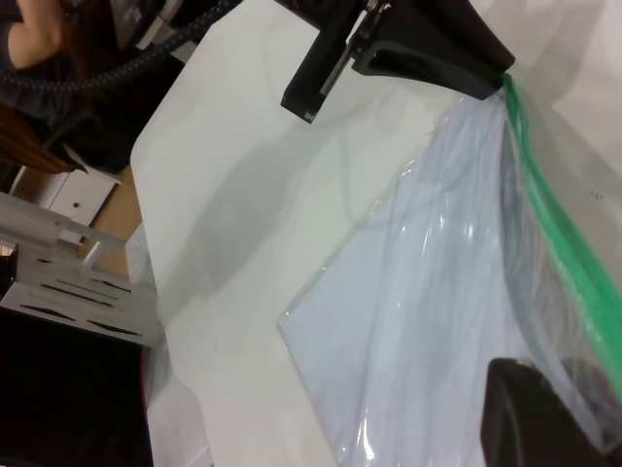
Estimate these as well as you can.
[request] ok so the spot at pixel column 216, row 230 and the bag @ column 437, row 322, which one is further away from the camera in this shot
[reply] the spot at pixel column 216, row 230
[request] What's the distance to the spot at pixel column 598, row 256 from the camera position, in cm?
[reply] 27.3 cm
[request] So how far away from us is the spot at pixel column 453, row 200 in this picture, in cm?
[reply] 34.2 cm
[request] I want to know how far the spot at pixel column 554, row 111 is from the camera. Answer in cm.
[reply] 31.8 cm
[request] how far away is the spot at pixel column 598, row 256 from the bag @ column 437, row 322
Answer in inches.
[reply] 3.4 in
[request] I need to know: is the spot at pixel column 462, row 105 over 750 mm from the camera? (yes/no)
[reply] no
